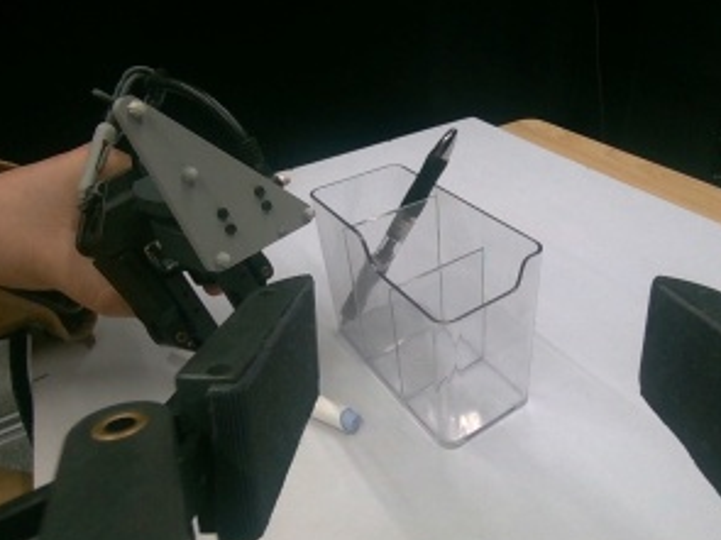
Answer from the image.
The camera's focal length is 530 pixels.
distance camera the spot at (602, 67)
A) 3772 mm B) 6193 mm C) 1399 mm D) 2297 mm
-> C)
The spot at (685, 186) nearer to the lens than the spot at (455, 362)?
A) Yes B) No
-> B)
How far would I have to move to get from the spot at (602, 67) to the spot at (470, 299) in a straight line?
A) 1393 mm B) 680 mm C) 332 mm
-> A)
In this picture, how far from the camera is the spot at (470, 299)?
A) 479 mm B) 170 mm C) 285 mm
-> C)
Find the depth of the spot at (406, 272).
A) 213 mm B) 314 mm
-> B)
